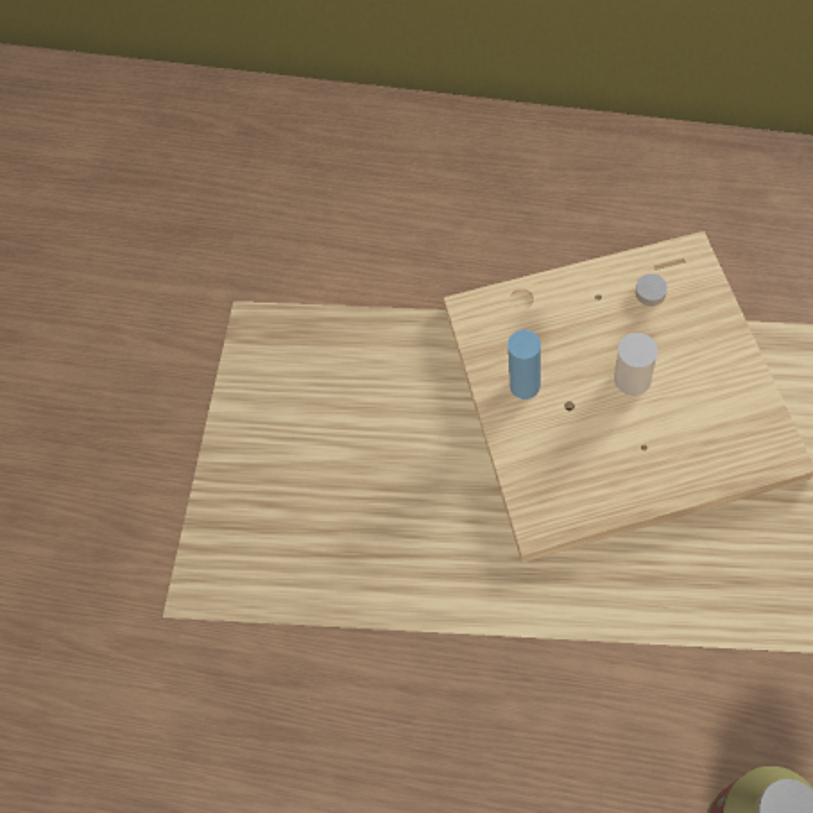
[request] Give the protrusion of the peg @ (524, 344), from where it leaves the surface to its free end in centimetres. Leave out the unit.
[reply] 6.0
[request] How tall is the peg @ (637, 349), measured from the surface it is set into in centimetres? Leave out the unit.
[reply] 4.2
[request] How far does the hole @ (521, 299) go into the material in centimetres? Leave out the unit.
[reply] 0.3
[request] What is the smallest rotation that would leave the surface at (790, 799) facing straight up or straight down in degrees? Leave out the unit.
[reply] 0
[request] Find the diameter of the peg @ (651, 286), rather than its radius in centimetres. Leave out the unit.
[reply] 2.3
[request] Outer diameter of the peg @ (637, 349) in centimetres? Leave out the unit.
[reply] 2.7
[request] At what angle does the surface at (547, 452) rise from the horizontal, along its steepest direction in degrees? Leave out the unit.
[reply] 0
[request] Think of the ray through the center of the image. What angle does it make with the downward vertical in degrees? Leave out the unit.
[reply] 26
